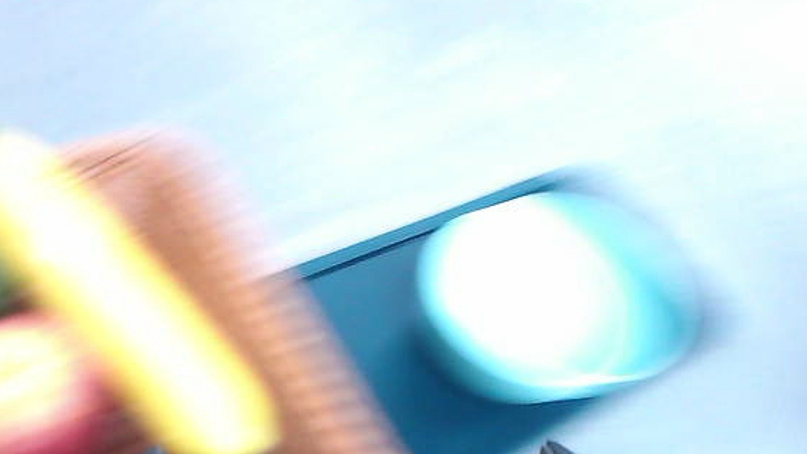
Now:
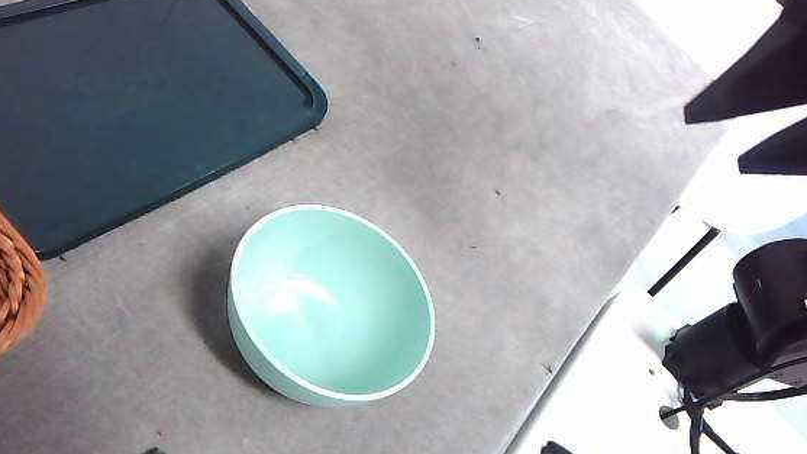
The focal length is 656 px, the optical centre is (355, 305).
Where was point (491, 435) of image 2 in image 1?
out of view
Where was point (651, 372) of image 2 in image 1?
out of view
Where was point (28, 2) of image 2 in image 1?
[416, 226]
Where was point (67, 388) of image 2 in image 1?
out of view
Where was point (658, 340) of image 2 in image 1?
out of view
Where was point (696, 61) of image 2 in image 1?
out of view
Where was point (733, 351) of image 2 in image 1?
out of view
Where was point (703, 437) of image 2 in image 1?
out of view
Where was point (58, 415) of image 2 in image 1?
out of view
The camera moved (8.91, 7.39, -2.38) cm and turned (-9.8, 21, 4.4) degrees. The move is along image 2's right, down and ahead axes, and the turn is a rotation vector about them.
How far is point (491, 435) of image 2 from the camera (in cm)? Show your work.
Match in image 1: out of view, so can't triangulate
Estimated depth ≈ 43.0 cm
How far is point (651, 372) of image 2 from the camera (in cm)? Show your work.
Match in image 1: out of view, so can't triangulate
Estimated depth ≈ 52.9 cm
